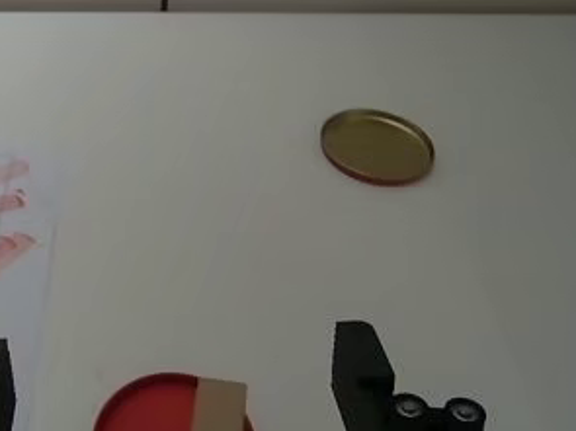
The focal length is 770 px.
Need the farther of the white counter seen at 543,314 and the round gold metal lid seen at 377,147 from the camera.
The round gold metal lid.
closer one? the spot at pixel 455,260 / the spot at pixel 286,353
The spot at pixel 286,353.
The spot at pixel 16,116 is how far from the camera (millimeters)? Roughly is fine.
Roughly 430 millimetres.
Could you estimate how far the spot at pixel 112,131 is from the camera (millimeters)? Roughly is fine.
Roughly 436 millimetres.
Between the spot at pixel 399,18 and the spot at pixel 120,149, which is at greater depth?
The spot at pixel 399,18.
